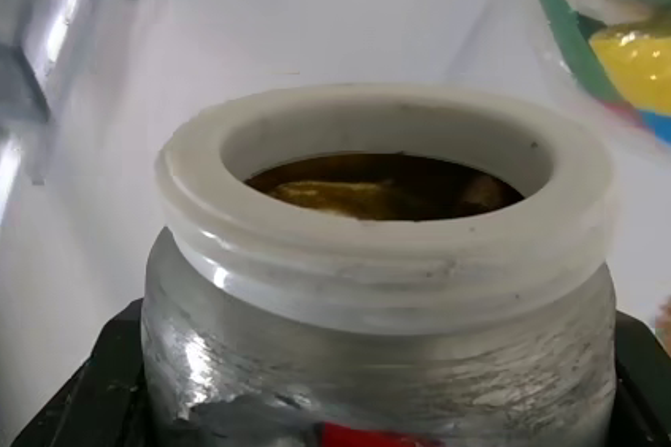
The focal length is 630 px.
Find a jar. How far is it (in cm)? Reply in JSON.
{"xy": [383, 395], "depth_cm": 5.6}
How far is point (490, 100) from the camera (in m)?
0.067
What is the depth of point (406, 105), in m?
0.069
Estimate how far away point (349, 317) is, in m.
0.054
